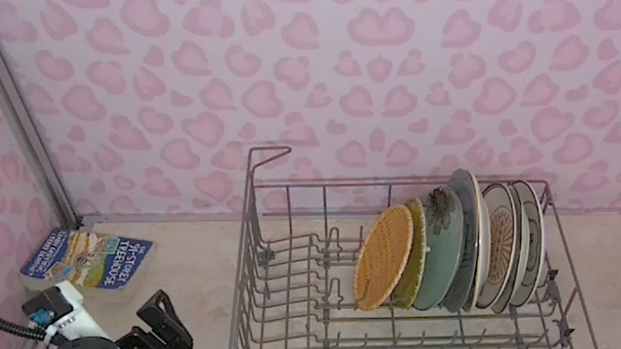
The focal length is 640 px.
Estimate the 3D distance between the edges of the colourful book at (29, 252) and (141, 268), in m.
0.206
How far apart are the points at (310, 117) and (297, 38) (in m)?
0.144
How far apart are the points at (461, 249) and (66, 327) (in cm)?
53.7
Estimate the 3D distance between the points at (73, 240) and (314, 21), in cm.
58.0
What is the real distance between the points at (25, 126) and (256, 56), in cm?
40.9
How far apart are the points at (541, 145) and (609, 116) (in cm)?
12.0
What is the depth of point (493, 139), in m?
1.140
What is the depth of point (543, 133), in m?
1.128
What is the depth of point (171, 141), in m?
1.136
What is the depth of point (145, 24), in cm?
96.8
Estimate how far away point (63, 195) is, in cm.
119.8
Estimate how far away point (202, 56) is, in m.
1.014
